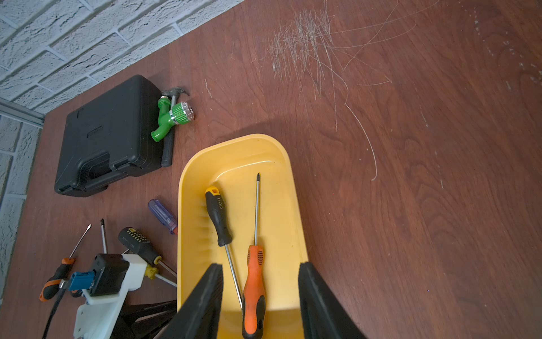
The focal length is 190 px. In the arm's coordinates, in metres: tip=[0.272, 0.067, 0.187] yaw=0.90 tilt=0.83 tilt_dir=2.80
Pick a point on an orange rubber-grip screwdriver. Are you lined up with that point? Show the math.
Orange rubber-grip screwdriver: pixel (253, 306)
Where the gripper would land if it went straight down: (298, 252)
Gap right in the image: about -0.066 m
Gap up in the image: about -0.066 m
Image right, in the arm's axes = (cos(yaw), sin(yaw)) = (cos(0.90), sin(0.90)) = (0.622, 0.783)
Image up, in the arm's axes = (-sin(yaw), cos(yaw)) = (-0.783, 0.622)
Move = gap right * image right + gap up * image up = -0.066 * (0.622, 0.783) + (-0.066) * (-0.783, 0.622) = (0.011, -0.093) m
Goal = tip + move = (0.272, 0.067) + (0.011, -0.093) = (0.283, -0.026) m
Length of the move = sqrt(0.011^2 + (-0.093)^2) = 0.094 m
Lined up (within 0.02 m)? 0.094 >= 0.02, so no
